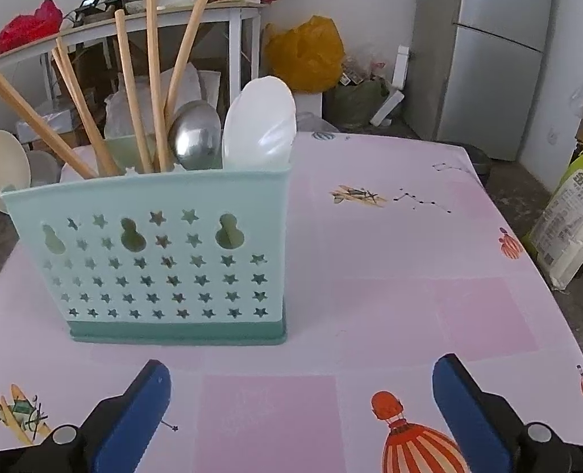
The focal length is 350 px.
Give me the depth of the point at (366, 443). The point at (366, 443) sits about 19.3 centimeters away.
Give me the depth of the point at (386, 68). The point at (386, 68) sits about 196.1 centimeters away.
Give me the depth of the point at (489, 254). The point at (489, 254) sits about 35.7 centimeters away.
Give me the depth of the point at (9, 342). The point at (9, 342) sits about 23.2 centimeters away.
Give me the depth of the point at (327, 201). The point at (327, 201) sits about 42.5 centimeters away.
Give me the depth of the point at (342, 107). The point at (342, 107) sits about 187.8 centimeters away.
